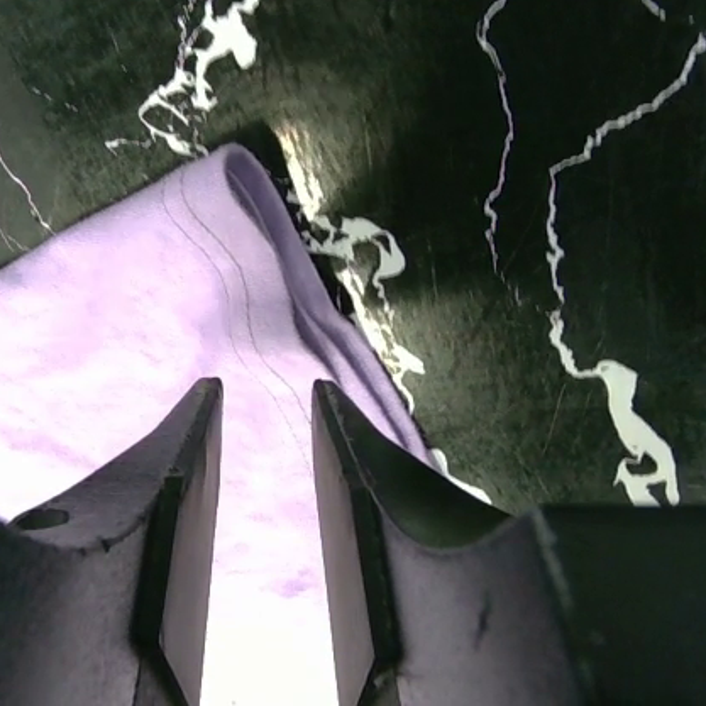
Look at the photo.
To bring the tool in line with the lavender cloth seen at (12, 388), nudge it left.
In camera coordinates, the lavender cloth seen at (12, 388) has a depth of twenty-two centimetres.
